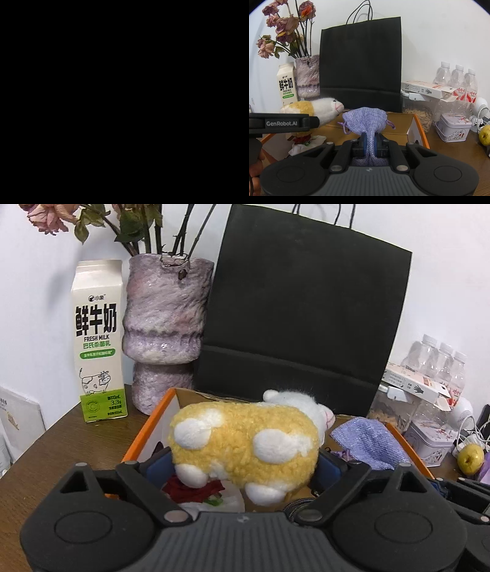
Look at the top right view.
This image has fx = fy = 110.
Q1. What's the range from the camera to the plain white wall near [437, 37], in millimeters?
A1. around 279 mm

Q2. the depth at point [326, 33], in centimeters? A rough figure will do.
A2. around 27 cm

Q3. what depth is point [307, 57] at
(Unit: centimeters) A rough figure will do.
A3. around 30 cm

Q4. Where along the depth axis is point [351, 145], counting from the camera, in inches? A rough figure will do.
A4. around 3 in

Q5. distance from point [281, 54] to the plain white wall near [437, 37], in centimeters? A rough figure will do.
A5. around 80 cm

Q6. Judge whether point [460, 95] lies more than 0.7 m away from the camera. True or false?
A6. false

